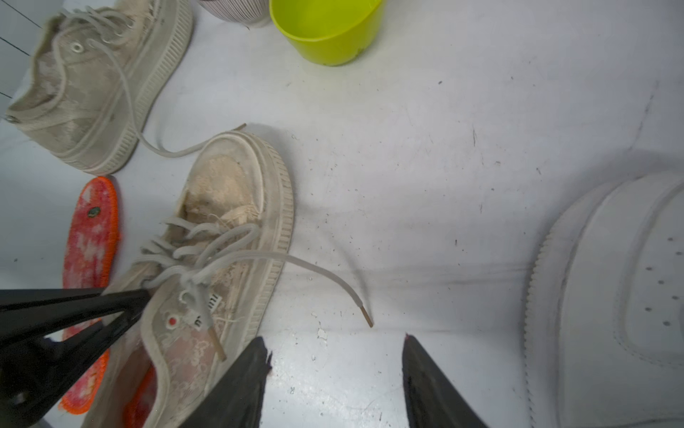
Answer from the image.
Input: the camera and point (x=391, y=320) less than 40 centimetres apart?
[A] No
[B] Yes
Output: B
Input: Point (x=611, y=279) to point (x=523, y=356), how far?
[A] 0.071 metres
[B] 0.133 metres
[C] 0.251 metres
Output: A
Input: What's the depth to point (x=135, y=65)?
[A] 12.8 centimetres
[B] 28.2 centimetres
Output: B
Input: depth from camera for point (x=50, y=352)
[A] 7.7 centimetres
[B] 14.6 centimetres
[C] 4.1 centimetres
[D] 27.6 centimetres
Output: B
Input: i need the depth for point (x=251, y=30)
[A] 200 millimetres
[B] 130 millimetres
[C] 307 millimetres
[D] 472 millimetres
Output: C
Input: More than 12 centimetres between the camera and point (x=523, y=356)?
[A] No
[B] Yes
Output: B
